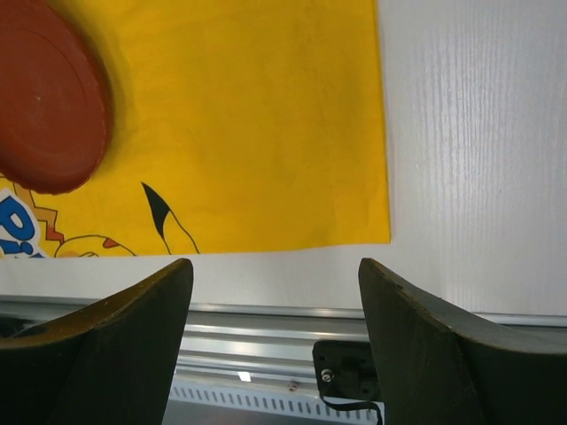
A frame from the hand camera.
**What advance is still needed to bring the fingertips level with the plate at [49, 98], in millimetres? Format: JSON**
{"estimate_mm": 196}

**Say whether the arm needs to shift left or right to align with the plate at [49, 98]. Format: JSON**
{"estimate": "left"}

